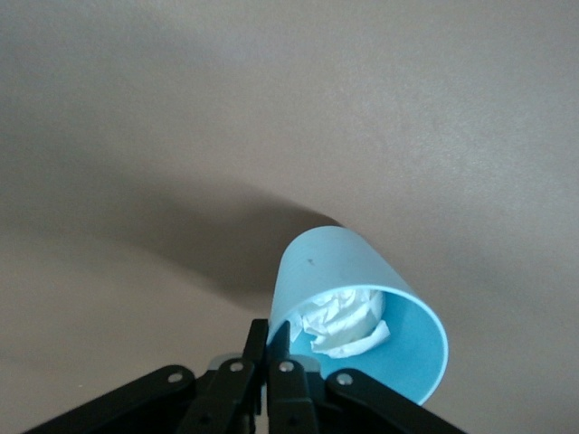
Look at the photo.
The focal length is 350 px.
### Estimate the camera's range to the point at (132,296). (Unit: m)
0.226

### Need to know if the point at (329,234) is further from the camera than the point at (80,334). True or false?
false

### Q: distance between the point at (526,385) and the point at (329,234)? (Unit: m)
0.214

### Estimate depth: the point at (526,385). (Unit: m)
0.273

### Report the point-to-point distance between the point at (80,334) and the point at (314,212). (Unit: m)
0.178

